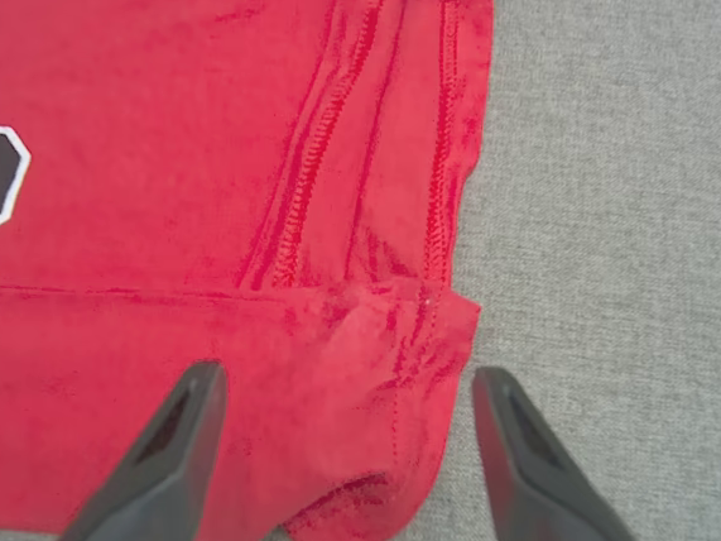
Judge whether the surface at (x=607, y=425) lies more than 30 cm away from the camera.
no
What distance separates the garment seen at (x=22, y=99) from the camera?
21.1 cm
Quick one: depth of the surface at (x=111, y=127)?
20.4 cm
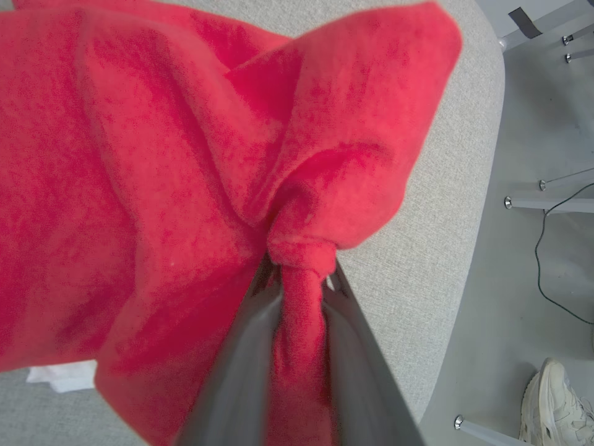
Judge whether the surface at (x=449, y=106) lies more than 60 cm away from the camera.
no
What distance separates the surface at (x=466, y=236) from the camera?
27.9 cm
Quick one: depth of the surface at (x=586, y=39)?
140.7 cm
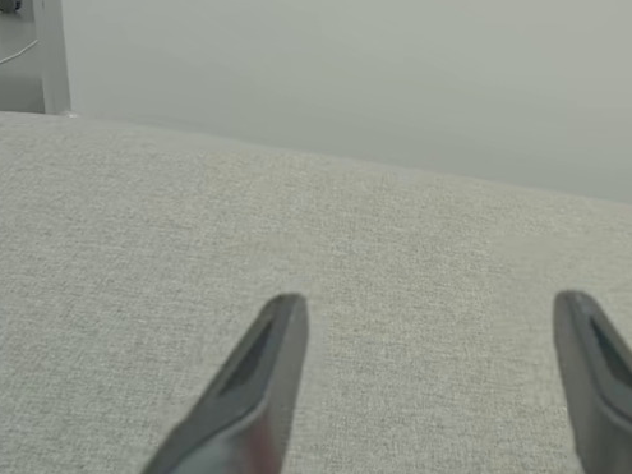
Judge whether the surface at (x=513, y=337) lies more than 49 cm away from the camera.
no
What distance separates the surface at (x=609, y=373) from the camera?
8.2 cm
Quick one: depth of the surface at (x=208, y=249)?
33.9 cm
